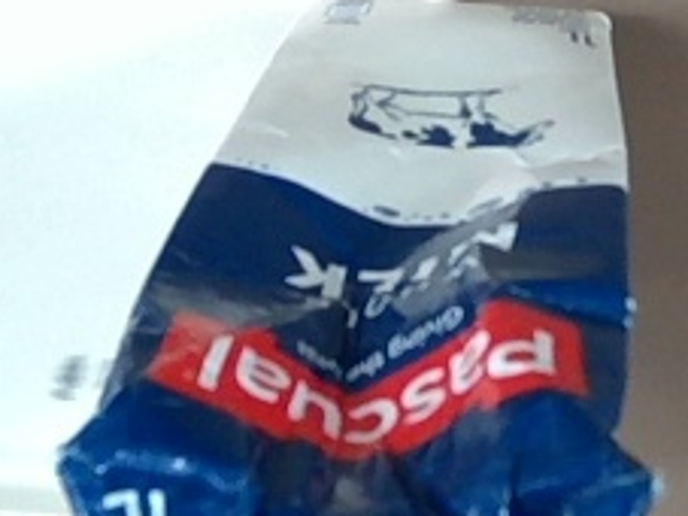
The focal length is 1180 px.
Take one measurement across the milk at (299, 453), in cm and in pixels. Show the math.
Physical size ≈ 5.5 cm
Endpoints: (62, 453), (628, 453)
Size in pixels = 628 - 62 = 566 px
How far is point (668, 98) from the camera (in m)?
0.335
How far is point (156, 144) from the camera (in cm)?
34.0
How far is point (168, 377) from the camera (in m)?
0.121
